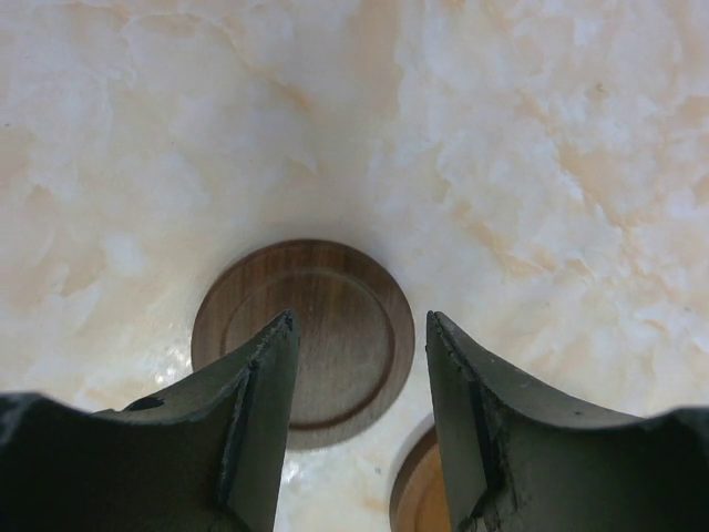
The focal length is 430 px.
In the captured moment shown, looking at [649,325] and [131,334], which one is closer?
[131,334]

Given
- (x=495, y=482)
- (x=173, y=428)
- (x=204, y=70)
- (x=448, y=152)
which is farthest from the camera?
(x=448, y=152)

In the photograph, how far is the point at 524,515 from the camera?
0.067 m

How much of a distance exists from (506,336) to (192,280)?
0.138 m

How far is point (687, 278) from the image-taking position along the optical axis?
0.212 m

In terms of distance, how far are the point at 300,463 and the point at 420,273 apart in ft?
0.326

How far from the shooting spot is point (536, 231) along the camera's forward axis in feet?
0.627

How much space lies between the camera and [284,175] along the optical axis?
0.165 metres

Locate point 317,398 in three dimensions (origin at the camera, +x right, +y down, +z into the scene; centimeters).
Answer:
(-1.8, 5.5, 18.1)

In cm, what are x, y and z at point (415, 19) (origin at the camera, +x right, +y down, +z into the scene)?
(2.1, -9.4, 16.4)

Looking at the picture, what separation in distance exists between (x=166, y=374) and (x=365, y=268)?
0.089 m

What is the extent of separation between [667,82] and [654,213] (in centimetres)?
5.8

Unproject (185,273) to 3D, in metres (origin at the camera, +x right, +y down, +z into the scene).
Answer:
(-0.067, 0.002, 0.165)

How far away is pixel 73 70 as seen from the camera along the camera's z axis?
0.476ft

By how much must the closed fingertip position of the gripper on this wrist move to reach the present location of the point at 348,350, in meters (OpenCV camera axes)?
(-0.006, 0.016, 0.030)

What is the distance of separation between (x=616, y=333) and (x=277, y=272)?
16.6cm

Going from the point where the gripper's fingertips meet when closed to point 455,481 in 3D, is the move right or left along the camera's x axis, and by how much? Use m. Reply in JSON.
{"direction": "right", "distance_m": 0.022}

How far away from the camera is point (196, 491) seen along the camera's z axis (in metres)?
0.061

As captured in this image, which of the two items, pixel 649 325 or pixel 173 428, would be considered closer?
pixel 173 428

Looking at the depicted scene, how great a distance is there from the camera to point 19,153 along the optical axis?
147 millimetres

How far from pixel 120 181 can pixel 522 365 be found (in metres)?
0.187

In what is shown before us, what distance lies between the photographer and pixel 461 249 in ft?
0.609

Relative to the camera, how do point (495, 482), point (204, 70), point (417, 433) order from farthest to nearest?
point (417, 433) → point (204, 70) → point (495, 482)

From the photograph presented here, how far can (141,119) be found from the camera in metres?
0.152

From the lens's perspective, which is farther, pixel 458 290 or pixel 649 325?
pixel 649 325

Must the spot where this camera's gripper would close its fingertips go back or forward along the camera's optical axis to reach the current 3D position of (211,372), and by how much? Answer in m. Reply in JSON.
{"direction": "back", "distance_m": 0.056}

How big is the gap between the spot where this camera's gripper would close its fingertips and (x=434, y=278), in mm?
50
